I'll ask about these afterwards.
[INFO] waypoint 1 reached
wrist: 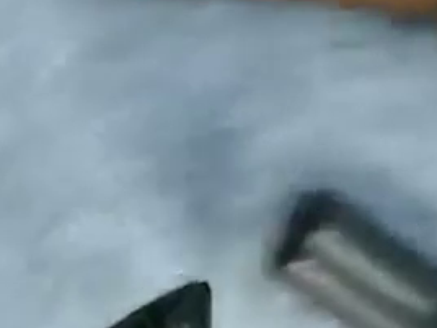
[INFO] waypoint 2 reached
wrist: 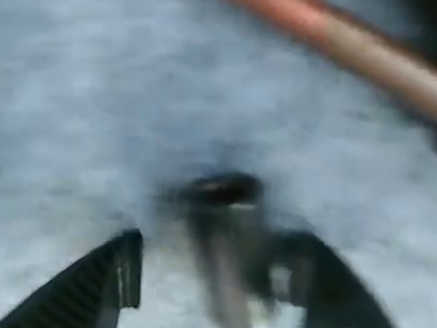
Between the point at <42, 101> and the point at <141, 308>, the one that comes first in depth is the point at <42, 101>.
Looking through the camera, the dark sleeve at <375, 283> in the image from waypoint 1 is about 12.2 centimeters away.
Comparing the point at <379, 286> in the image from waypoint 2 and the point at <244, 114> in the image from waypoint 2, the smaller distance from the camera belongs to the point at <244, 114> in the image from waypoint 2.
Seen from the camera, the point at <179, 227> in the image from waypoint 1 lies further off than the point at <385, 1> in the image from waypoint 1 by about 2.7 centimeters.
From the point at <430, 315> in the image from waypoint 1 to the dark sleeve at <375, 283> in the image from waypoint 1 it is 1.1 centimeters.
